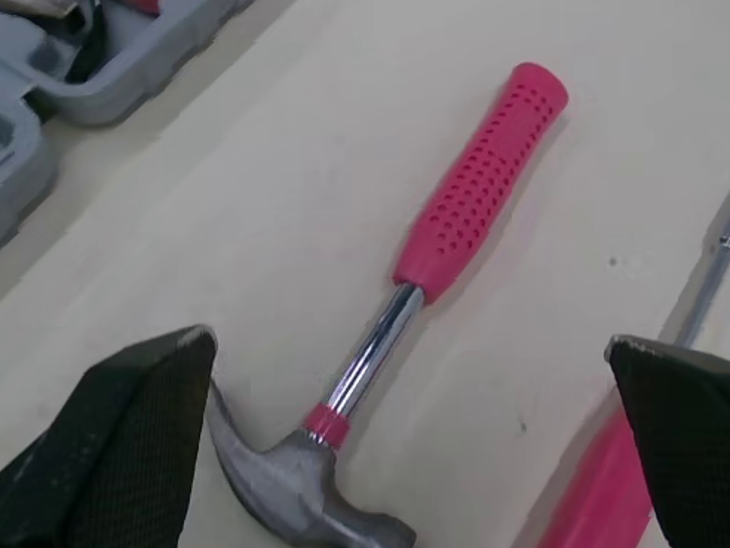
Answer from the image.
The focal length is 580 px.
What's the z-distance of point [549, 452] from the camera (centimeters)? 16.4
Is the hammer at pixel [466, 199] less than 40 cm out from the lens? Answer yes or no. Yes
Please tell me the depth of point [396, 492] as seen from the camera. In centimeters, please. 15.6
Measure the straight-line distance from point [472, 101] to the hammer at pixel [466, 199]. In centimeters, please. 5.1
